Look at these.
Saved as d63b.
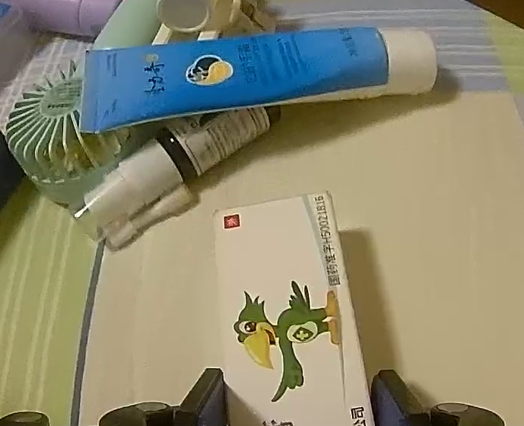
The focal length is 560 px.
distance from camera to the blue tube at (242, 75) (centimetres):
21
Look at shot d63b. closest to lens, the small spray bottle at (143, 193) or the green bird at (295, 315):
green bird
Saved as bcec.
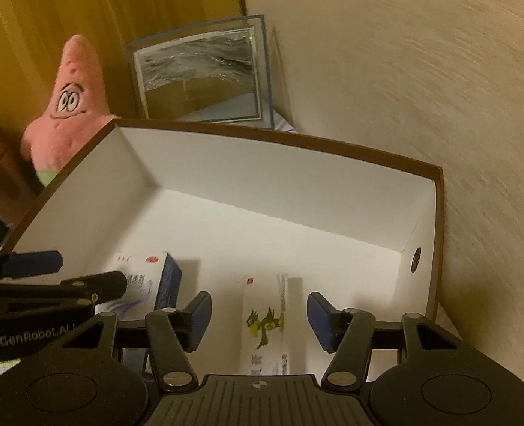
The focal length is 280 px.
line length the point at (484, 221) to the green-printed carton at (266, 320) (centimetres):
19
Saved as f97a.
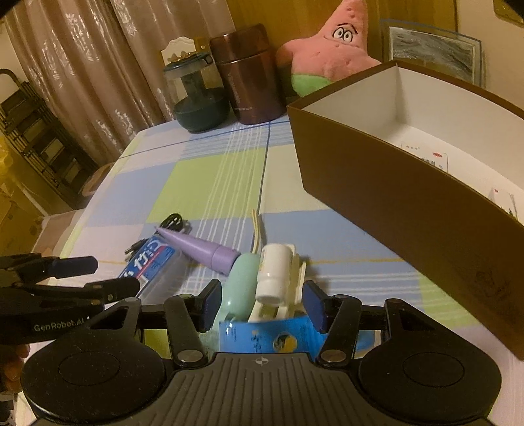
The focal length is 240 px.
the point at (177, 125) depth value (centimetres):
54
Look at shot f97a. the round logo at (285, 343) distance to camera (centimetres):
17
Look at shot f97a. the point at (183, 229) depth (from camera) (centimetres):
32
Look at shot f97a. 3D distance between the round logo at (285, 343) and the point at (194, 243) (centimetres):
14
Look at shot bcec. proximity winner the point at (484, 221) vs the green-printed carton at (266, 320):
point at (484, 221)
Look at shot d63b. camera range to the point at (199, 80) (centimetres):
21
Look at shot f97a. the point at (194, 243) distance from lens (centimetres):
26
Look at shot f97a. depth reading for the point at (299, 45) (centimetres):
35
